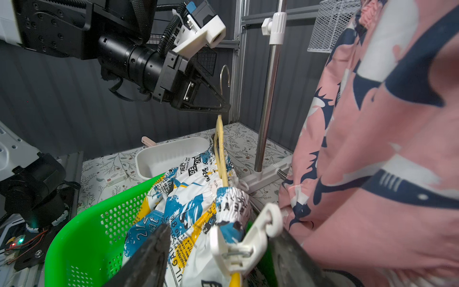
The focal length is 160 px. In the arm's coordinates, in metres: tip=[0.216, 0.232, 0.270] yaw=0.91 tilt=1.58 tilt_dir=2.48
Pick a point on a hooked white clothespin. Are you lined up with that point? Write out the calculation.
Hooked white clothespin: pixel (236, 257)
Where the gripper would land, going straight down: (223, 232)
Offset right in the image: about 0.009 m
Offset up in the image: about -0.006 m
Image right, in the arm's axes = (cos(yaw), sin(yaw)) = (cos(0.91), sin(0.91)) = (0.614, 0.790)
Image up, in the arm's axes = (-sin(yaw), cos(yaw)) = (-0.790, 0.614)
Move = offset right * image right + offset up * image up = 0.009 * (0.614, 0.790) + (-0.006) * (-0.790, 0.614) = (0.010, 0.003) m
Goal = tip + move = (0.216, 0.232) + (0.010, 0.003) = (0.226, 0.235) m
Distance to move = sqrt(0.010^2 + 0.003^2) = 0.010 m
Lined up (within 0.02 m)? 0.010 < 0.02, so yes
